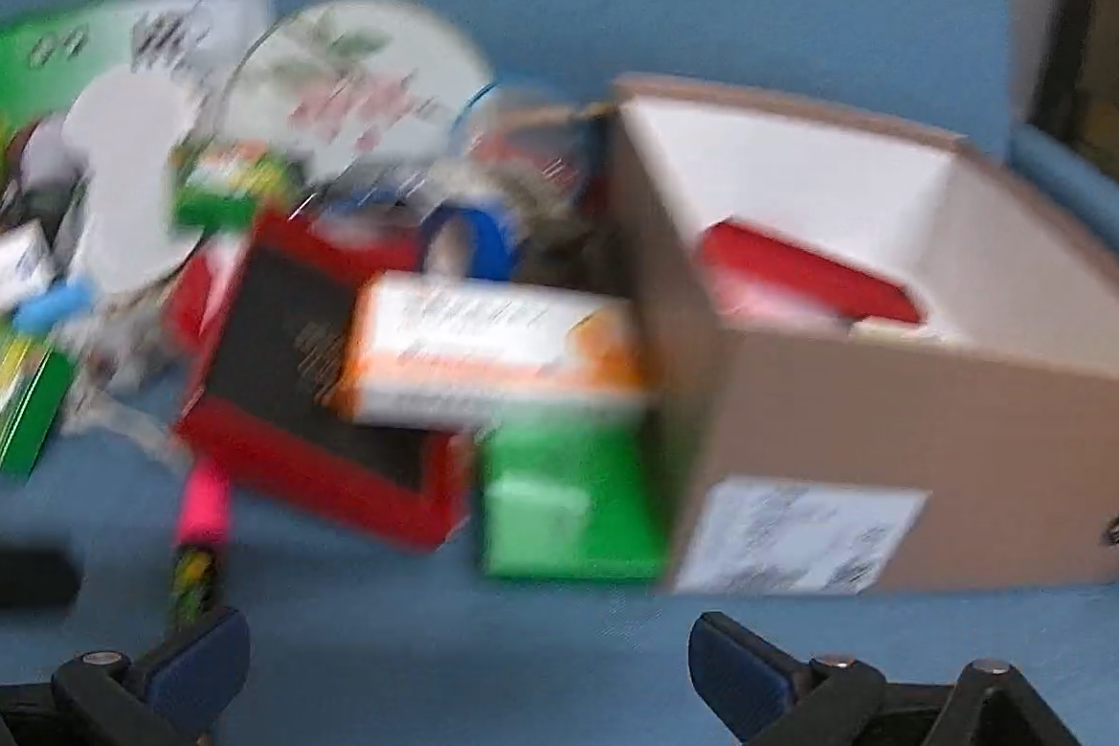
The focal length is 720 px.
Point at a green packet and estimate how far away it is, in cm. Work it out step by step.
Position in the image: (565, 486)
Edges: (483, 500), (650, 500)
Size in pixels = 650 - 483 = 167 px
Physical size ~ 6.1 cm
Distance = focal length * physical size / size in pixels = 720 * 6.1 / 167 = 26.3 cm
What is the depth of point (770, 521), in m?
0.22
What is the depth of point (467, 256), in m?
0.34
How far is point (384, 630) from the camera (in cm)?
23.2
